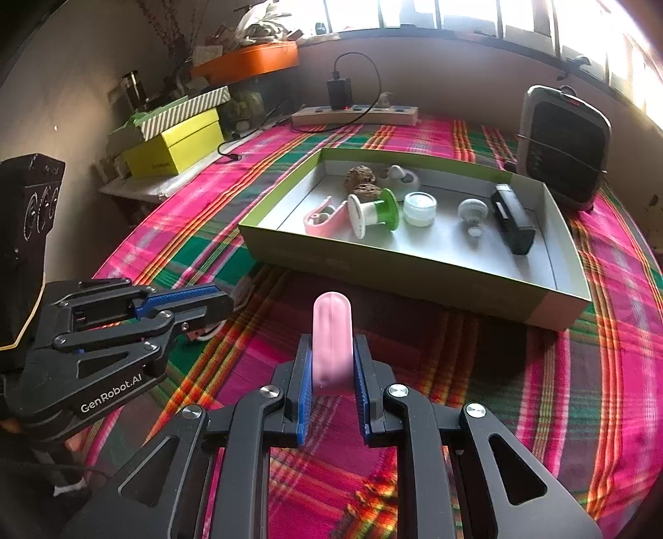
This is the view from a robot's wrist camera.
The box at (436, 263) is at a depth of 12 cm.
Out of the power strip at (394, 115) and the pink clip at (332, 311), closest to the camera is the pink clip.
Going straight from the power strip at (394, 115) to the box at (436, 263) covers 39 cm.
